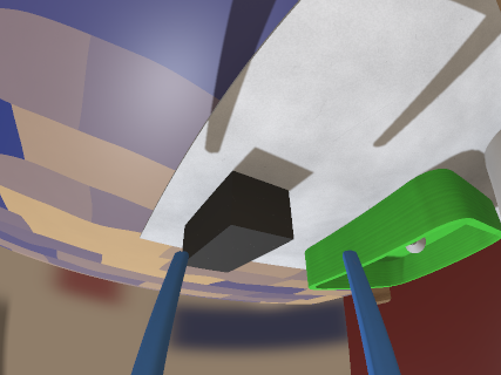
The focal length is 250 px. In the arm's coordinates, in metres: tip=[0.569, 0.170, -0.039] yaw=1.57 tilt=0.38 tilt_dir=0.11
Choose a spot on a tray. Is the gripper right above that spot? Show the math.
Tray: pixel (404, 226)
Where the gripper would land: (261, 177)
Offset right in the picture ≈ 0.095 m
Offset up in the picture ≈ -0.023 m
Picture right, in the arm's axes = (cos(yaw), sin(yaw)) = (cos(1.57), sin(1.57)) = (0.001, 1.000)
Picture up, in the arm's axes = (-sin(yaw), cos(yaw)) = (-1.000, 0.001)
Move = offset right × picture right + offset up × picture up = 0.095 × (0.001, 1.000) + (-0.023) × (-1.000, 0.001) = (0.023, 0.095) m
New position = tip + move = (0.569, 0.170) + (0.023, 0.095) = (0.592, 0.265) m
Length of the move = √(0.023² + 0.095²) = 0.098 m
Lined up (within 0.02 m)? 0.098 ≥ 0.02, so no
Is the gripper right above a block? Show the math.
Block: pixel (238, 224)
Where the gripper would land: (261, 177)
Offset right in the picture ≈ -0.013 m
Offset up in the picture ≈ 0.006 m (measured in the arm's xy plane; from this camera angle, the point appears below the landing spot)
Picture right, in the arm's axes = (cos(yaw), sin(yaw)) = (cos(1.57), sin(1.57)) = (0.001, 1.000)
Picture up, in the arm's axes = (-sin(yaw), cos(yaw)) = (-1.000, 0.001)
Move = offset right × picture right + offset up × picture up = -0.013 × (0.001, 1.000) + 0.006 × (-1.000, 0.001) = (-0.006, -0.013) m
New position = tip + move = (0.569, 0.170) + (-0.006, -0.013) = (0.563, 0.157) m
Length of the move = √((-0.006)² + (-0.013)²) = 0.014 m
Lined up (within 0.02 m)? 0.014 < 0.02, so yes
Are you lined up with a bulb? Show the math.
Bulb: pixel (417, 246)
Where the gripper would land: (261, 177)
Offset right in the picture ≈ 0.151 m
Offset up in the picture ≈ -0.091 m
Picture right, in the arm's axes = (cos(yaw), sin(yaw)) = (cos(1.57), sin(1.57)) = (0.001, 1.000)
Picture up, in the arm's axes = (-sin(yaw), cos(yaw)) = (-1.000, 0.001)
Move = offset right × picture right + offset up × picture up = 0.151 × (0.001, 1.000) + (-0.091) × (-1.000, 0.001) = (0.091, 0.151) m
New position = tip + move = (0.569, 0.170) + (0.091, 0.151) = (0.660, 0.321) m
Length of the move = √(0.091² + 0.151²) = 0.176 m
Lined up (within 0.02 m)? 0.176 ≥ 0.02, so no
